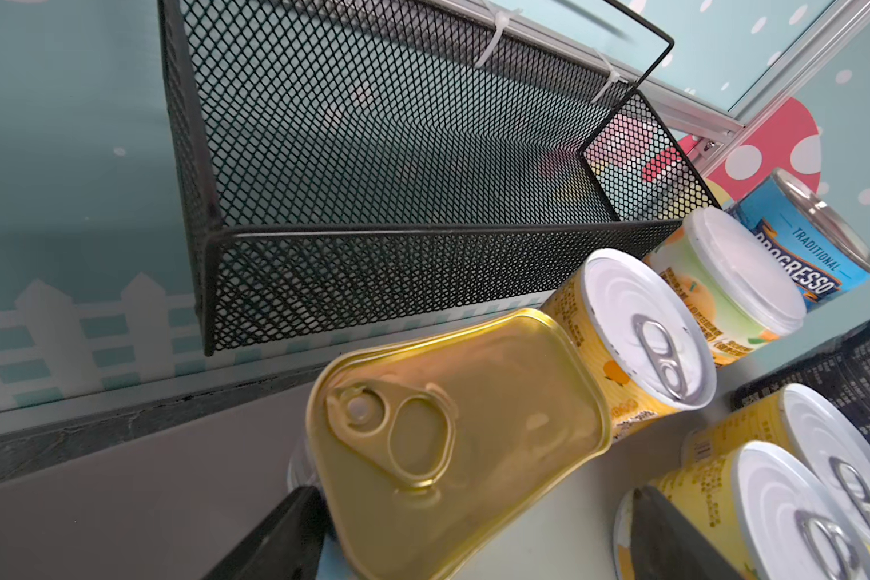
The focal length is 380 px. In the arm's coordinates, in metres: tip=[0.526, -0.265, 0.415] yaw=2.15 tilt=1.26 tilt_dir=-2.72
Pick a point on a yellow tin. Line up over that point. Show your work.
Yellow tin: at (647, 328)
Where the gripper would land: (463, 516)
Error right in the picture ≈ 0.080 m
Error up in the picture ≈ 0.074 m
Picture right, in the arm's axes = (cos(yaw), sin(yaw)) = (cos(2.15), sin(2.15)) = (-0.547, 0.837)
Picture up, in the arm's axes = (-sin(yaw), cos(yaw)) = (-0.837, -0.547)
Move = error right × picture right + error up × picture up = 0.080 × (-0.547, 0.837) + 0.074 × (-0.837, -0.547) = (-0.106, 0.026) m
New position = tip + move = (0.526, -0.265) + (-0.106, 0.026) = (0.420, -0.239) m
Distance to move = √((-0.106)² + 0.026²) = 0.109 m
Lined up to begin with (within 0.02 m)? 0.109 ≥ 0.02, so no
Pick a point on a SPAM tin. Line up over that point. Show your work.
SPAM tin: at (481, 412)
Where the gripper would land: (463, 516)
Error right in the picture ≈ 0.004 m
Error up in the picture ≈ 0.027 m
Picture right, in the arm's axes = (cos(yaw), sin(yaw)) = (cos(2.15), sin(2.15)) = (-0.547, 0.837)
Picture up, in the arm's axes = (-sin(yaw), cos(yaw)) = (-0.837, -0.547)
Move = error right × picture right + error up × picture up = 0.004 × (-0.547, 0.837) + 0.027 × (-0.837, -0.547) = (-0.025, -0.011) m
New position = tip + move = (0.526, -0.265) + (-0.025, -0.011) = (0.501, -0.276) m
Distance to move = √((-0.025)² + (-0.011)²) = 0.027 m
Lined up to begin with (within 0.02 m)? 0.027 ≥ 0.02, so no
